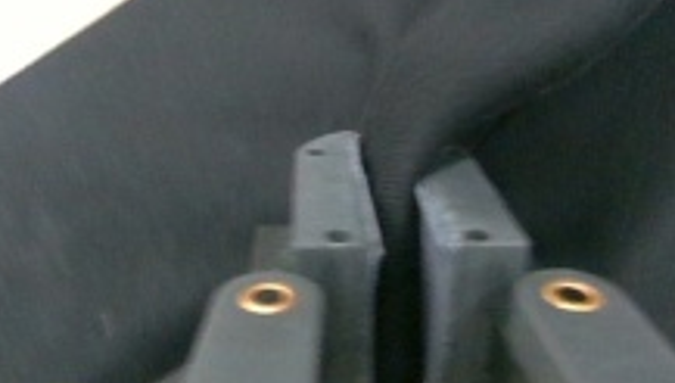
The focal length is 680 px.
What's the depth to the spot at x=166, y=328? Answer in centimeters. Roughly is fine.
16 centimeters

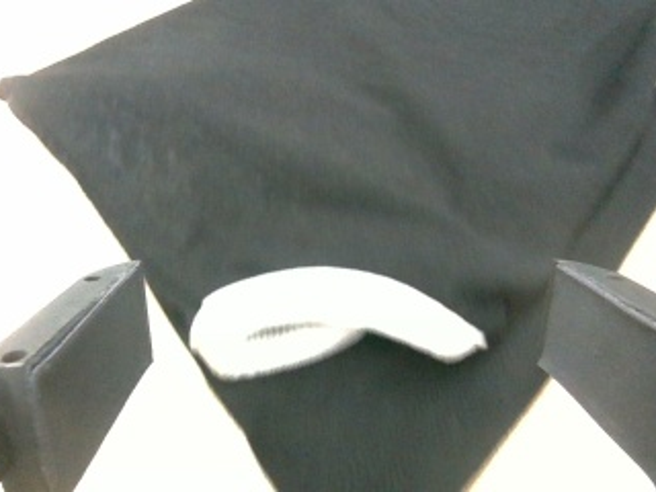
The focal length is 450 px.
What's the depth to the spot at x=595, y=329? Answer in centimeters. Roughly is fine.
8 centimeters

